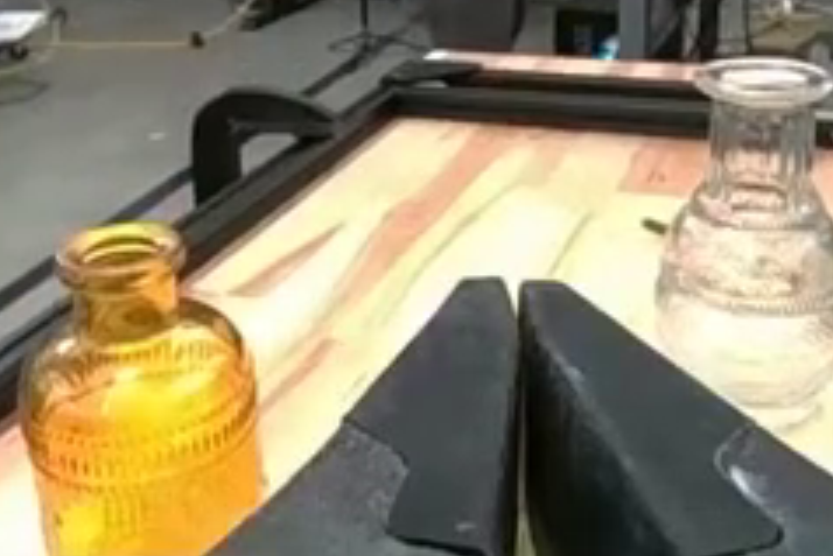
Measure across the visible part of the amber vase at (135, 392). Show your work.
Actual size ~ 6.1 cm
Endpoints: (24, 400), (254, 384)
Size in the image = sqrt((254 - 24)**2 + (400 - 384)**2) = 231 px
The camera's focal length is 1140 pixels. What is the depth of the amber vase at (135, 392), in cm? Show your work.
Distance from the camera = focal length * actual size / size in the image = 1140 * 6.1 / 231 = 30.1 cm
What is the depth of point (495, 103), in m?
0.803
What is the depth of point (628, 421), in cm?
7.5
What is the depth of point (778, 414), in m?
0.413
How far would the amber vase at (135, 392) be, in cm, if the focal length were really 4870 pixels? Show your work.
Distance from the camera = focal length * actual size / size in the image = 4870 * 6.1 / 231 = 128.6 cm
